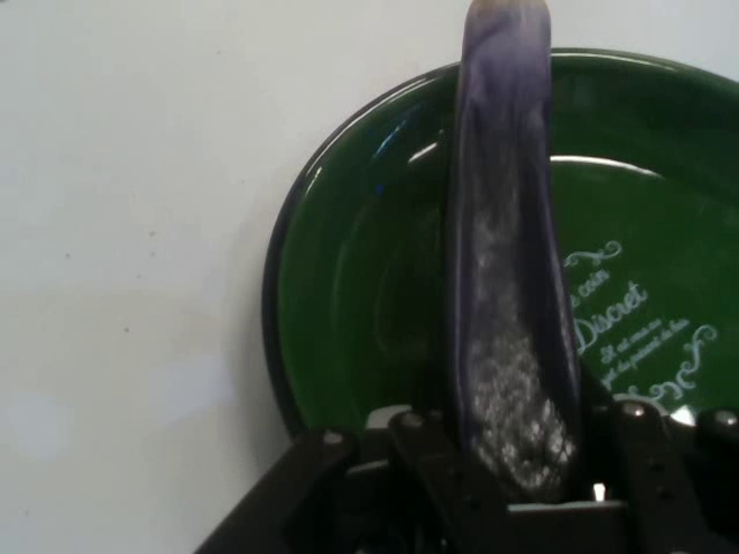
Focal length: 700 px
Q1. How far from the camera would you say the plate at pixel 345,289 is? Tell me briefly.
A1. Estimated at 24.0 centimetres.

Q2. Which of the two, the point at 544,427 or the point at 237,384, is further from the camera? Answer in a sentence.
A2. The more distant is the point at 237,384.

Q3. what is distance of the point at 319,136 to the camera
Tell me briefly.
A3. 29.4 centimetres, roughly.

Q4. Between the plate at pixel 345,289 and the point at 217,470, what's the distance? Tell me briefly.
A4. Close to 7.2 centimetres.

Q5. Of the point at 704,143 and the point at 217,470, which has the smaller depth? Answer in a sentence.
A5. The point at 217,470 is the nearer one.

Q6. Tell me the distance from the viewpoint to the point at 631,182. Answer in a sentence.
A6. The camera is 27.6 centimetres from the point at 631,182.

